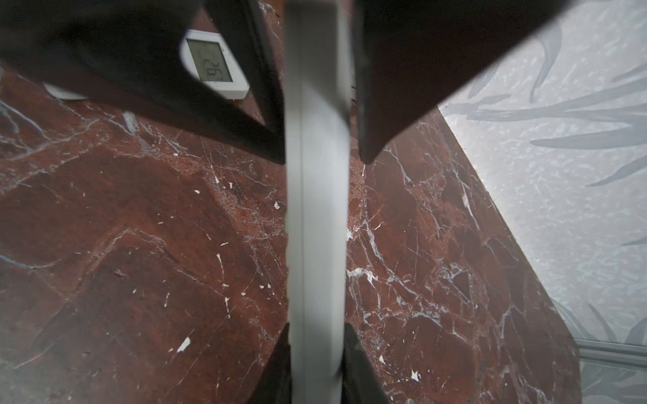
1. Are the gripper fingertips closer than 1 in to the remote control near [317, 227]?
no
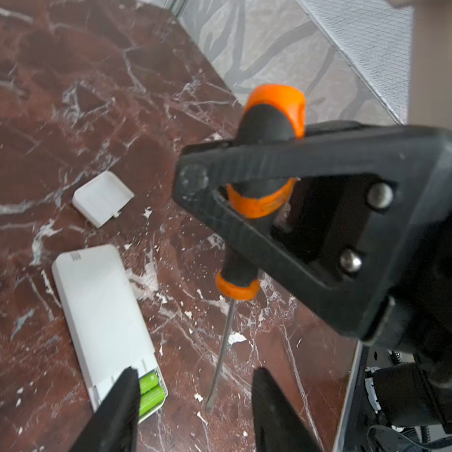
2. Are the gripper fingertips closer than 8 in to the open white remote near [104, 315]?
yes
